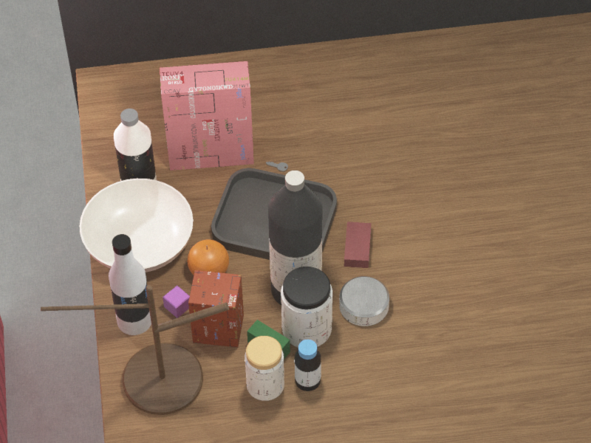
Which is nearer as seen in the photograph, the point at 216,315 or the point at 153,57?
the point at 216,315

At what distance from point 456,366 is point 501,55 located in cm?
71.4

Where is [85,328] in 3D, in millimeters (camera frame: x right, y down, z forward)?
(-500, 256, 3706)

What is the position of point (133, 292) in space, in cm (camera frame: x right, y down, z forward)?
(-26.5, 11.5, 254.4)

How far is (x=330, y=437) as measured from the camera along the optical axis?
2.53 metres

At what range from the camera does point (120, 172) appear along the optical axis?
2806 mm

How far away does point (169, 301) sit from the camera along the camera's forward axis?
264.6cm

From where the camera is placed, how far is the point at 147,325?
264.4 centimetres

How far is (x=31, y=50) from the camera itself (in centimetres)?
424.0

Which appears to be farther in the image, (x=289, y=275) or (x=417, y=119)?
(x=417, y=119)

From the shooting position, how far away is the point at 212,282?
2.56 m

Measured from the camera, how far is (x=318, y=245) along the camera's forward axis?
255.6 centimetres

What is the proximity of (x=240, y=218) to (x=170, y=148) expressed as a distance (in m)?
0.18

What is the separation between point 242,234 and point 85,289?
3.606 ft

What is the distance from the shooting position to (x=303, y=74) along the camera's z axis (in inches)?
117.90

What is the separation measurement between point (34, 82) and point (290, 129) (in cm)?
145.0

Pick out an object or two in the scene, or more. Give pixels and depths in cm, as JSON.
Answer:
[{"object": "cube", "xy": [176, 301], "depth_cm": 264.6}, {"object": "bowl", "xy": [138, 218], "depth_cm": 278.7}]

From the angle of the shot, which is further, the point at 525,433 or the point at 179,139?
the point at 179,139
